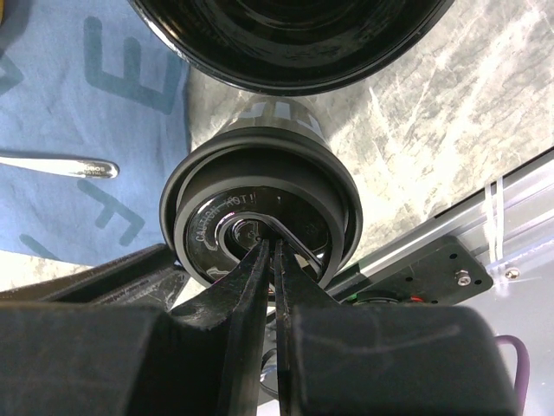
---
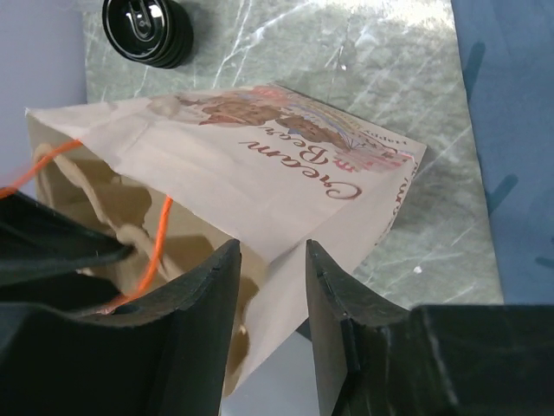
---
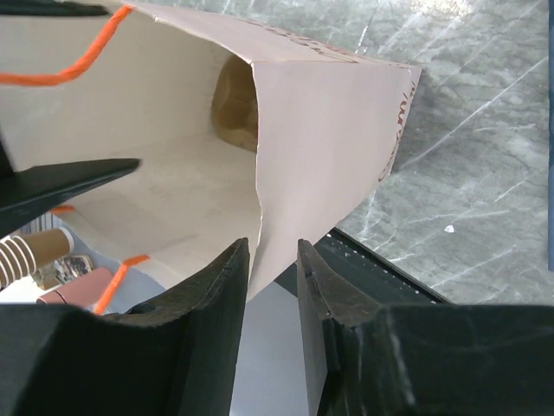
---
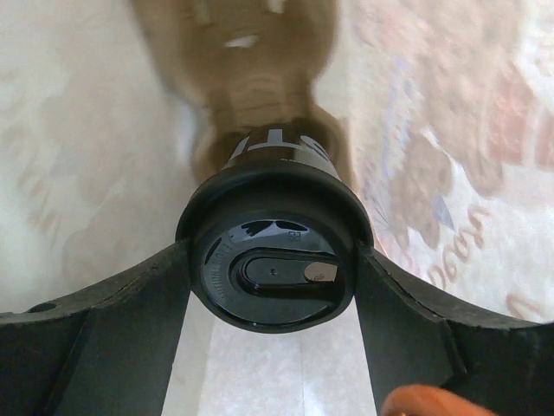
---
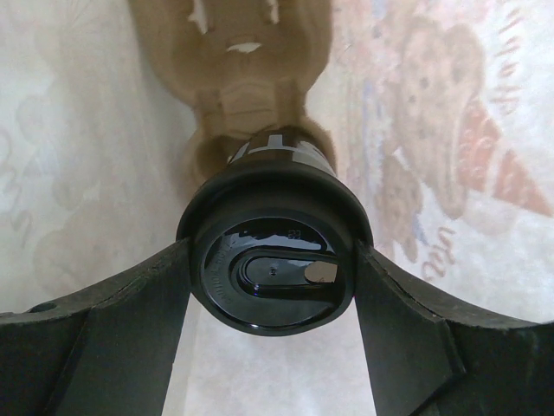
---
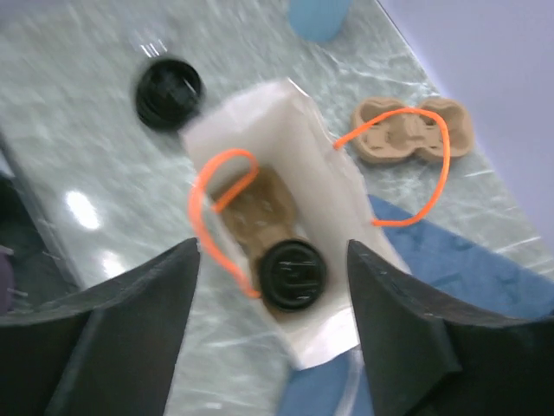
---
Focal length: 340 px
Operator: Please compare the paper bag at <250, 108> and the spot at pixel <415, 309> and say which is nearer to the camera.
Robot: Should be the spot at pixel <415, 309>.
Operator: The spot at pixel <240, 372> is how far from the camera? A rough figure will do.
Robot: It's 49 centimetres away.
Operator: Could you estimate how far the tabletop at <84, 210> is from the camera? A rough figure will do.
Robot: 50 centimetres.
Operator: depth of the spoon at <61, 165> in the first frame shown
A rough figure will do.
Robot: It's about 25 centimetres away.
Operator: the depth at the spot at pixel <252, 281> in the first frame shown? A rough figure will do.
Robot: 10 centimetres from the camera.
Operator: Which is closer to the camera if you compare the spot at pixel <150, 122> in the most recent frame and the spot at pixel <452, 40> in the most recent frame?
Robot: That's the spot at pixel <150, 122> in the most recent frame.
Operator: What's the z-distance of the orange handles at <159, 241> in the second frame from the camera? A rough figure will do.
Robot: Close to 19 centimetres.
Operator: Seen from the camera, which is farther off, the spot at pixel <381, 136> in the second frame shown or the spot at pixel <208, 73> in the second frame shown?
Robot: The spot at pixel <208, 73> in the second frame shown, by depth.
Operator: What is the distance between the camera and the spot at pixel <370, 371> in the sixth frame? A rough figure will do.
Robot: Approximately 11 centimetres.
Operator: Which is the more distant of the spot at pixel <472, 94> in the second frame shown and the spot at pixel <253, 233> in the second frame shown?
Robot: the spot at pixel <472, 94> in the second frame shown
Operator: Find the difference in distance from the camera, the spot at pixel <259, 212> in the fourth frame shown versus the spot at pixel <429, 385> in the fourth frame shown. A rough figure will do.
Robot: Around 5 centimetres, I think.
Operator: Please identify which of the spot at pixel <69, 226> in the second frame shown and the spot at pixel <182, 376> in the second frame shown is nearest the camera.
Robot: the spot at pixel <182, 376> in the second frame shown
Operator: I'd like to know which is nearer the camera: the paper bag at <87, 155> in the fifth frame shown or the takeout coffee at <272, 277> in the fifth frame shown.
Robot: It looks like the takeout coffee is nearer.
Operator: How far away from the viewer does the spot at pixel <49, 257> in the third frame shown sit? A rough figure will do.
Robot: It's roughly 73 centimetres from the lens.
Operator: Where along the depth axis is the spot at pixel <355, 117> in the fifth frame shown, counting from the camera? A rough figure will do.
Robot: Close to 19 centimetres.
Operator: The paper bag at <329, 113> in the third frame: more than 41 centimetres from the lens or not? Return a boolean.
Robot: False
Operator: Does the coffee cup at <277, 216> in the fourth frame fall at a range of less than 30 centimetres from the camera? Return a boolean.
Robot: True
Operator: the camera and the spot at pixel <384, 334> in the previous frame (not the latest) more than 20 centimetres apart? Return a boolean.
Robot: False
